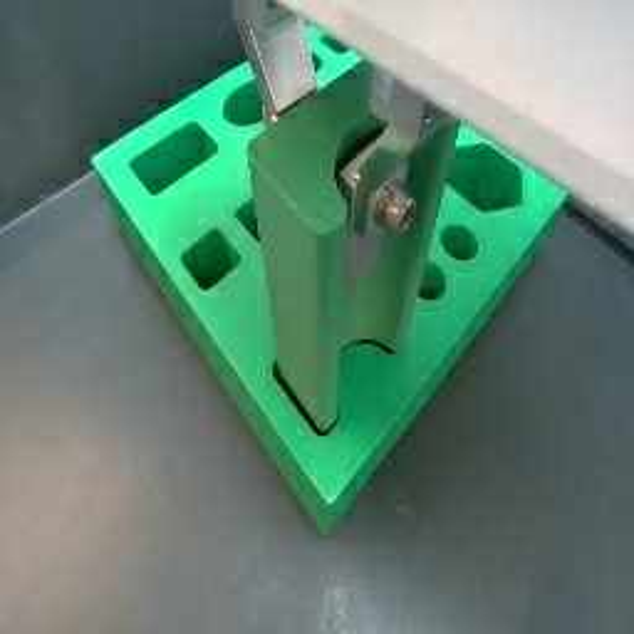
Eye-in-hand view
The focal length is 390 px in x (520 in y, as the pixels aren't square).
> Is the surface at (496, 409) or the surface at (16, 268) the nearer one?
The surface at (496, 409).
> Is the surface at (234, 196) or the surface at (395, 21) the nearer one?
The surface at (395, 21).
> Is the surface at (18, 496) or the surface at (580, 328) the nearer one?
The surface at (18, 496).
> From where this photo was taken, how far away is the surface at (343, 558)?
198 millimeters.
